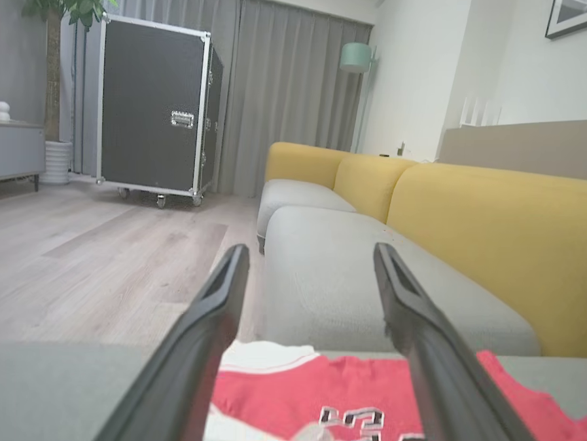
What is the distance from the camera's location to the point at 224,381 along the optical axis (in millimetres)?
324

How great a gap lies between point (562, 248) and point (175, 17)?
3.728 m

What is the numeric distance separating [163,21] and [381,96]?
7.423 feet

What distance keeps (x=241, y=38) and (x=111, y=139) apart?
1783 millimetres

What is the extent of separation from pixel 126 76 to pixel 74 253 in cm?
140.7

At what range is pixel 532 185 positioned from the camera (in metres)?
0.849

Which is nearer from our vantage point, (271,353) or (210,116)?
(271,353)

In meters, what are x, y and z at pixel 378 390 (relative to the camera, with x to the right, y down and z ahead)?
(0.096, 0.192, 0.351)

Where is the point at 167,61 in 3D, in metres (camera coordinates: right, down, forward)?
(-0.876, -1.111, 2.271)

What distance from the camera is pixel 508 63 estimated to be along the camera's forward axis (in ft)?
5.568

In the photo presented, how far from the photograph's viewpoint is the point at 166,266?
150.0cm

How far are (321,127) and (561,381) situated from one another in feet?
11.243

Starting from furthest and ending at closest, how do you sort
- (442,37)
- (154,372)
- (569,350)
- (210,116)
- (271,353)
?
(210,116), (442,37), (569,350), (271,353), (154,372)

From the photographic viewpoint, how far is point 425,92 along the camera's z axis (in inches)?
81.44

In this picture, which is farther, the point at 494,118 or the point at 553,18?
the point at 494,118

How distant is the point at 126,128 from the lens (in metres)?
2.345

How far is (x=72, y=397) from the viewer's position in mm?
300

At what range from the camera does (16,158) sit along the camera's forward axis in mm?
2131

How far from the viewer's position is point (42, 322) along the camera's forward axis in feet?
3.180

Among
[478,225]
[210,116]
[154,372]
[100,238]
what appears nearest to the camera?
[154,372]

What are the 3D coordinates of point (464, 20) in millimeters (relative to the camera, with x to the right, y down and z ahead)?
(948, -1114, 1725)

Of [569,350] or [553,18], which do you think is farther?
[553,18]

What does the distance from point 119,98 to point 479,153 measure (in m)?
2.321
